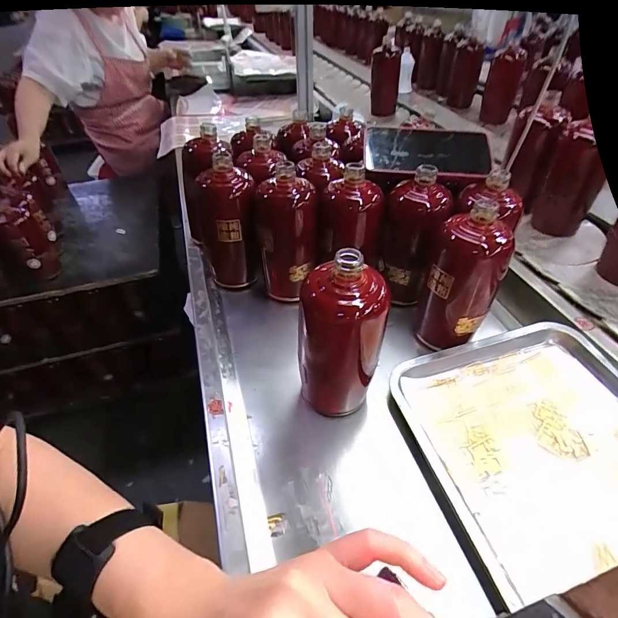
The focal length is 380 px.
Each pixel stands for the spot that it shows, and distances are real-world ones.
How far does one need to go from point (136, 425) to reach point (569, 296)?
3.707 feet

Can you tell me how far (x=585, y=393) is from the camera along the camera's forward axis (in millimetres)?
436

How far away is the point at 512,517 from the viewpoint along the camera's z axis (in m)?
0.340

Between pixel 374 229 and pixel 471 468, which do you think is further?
pixel 374 229

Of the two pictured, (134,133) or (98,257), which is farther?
(134,133)

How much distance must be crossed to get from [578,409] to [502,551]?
193 millimetres

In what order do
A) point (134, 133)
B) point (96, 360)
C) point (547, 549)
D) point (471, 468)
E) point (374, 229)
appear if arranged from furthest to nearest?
point (134, 133) > point (96, 360) > point (374, 229) > point (471, 468) > point (547, 549)

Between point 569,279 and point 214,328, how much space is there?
0.526 meters

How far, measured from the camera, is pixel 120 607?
216 millimetres

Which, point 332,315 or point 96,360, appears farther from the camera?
point 96,360

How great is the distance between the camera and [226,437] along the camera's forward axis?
1.321 ft

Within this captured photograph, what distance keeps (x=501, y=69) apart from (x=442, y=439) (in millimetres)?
1056

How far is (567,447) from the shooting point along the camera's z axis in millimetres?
388

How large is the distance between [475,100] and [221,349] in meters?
1.233

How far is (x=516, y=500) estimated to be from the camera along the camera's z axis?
0.352 m

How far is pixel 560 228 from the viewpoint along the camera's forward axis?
26.26 inches

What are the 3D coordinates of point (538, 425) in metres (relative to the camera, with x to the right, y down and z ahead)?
(0.246, 0.125, 0.407)

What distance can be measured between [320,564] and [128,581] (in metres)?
0.114

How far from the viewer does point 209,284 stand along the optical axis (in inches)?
23.79

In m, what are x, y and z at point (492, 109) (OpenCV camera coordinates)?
(0.517, -0.561, 1.068)

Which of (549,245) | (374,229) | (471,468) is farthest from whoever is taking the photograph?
(549,245)

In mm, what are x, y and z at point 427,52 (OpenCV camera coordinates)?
(446, -968, 1430)

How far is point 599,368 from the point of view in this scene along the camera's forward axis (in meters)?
0.452
